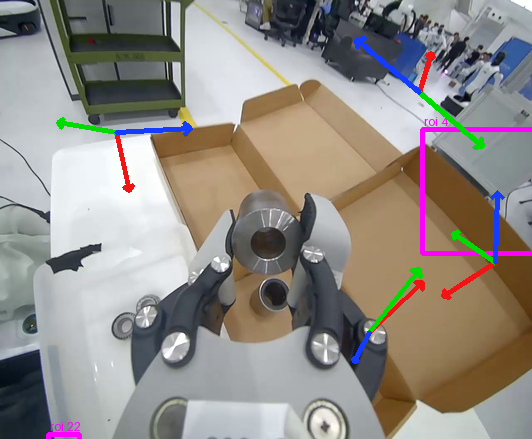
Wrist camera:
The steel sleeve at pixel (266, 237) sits 108 mm from the camera.
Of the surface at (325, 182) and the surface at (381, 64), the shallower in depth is the surface at (325, 182).
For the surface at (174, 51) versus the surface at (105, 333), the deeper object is the surface at (174, 51).
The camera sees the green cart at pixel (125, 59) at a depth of 1095 mm.
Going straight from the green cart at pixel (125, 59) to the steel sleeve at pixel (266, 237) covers 1545 mm.
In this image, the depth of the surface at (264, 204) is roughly 112 mm.
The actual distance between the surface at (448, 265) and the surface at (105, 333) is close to 530 mm.
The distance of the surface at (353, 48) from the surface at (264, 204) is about 3595 mm.
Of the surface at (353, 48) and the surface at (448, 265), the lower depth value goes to the surface at (448, 265).
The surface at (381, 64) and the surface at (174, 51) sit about 2893 mm from each other.
